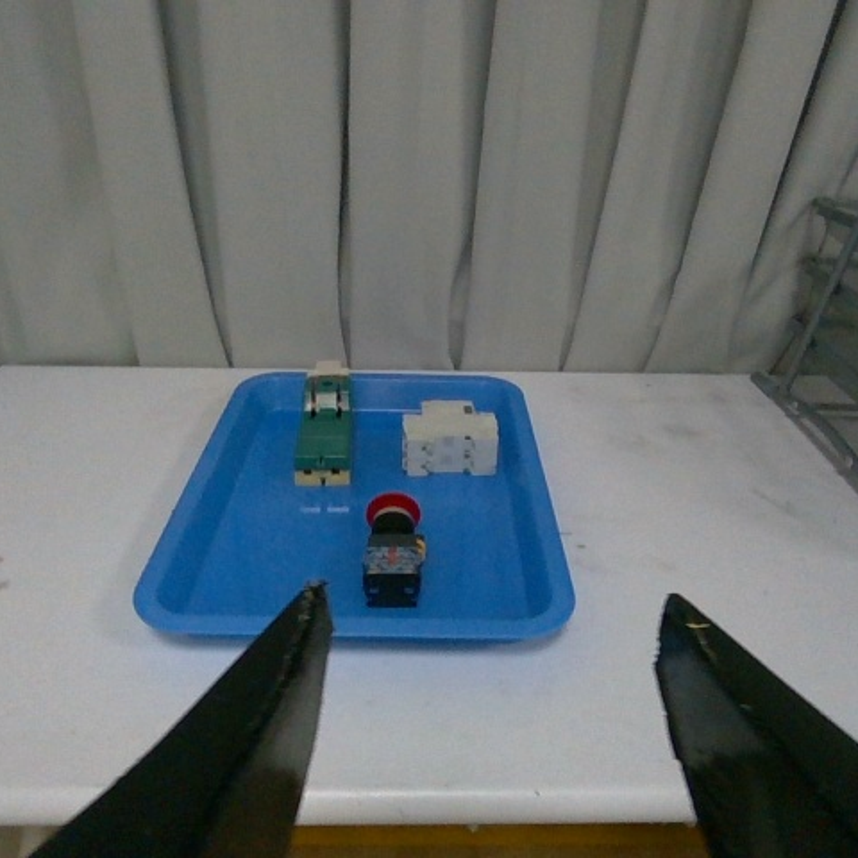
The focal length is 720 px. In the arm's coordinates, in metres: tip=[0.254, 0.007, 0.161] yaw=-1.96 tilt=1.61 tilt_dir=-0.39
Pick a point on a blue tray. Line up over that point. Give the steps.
Blue tray: pixel (222, 590)
Spot straight below the gripper: below the picture
Gap right in the picture: about -0.133 m
Gap up in the picture: about 0.298 m
Picture right, in the arm's axes = (cos(yaw), sin(yaw)) = (cos(-1.96), sin(-1.96)) = (-0.379, -0.925)
Picture up, in the arm's axes = (-sin(yaw), cos(yaw)) = (0.925, -0.379)
Move = gap right * picture right + gap up * picture up = -0.133 * (-0.379, -0.925) + 0.298 * (0.925, -0.379) = (0.326, 0.010) m
Goal = tip + move = (0.254, 0.007) + (0.326, 0.010) = (0.580, 0.017) m
Distance to move = sqrt(0.326^2 + 0.010^2) = 0.326 m
Lined up already (within 0.02 m)? 0.326 >= 0.02, so no
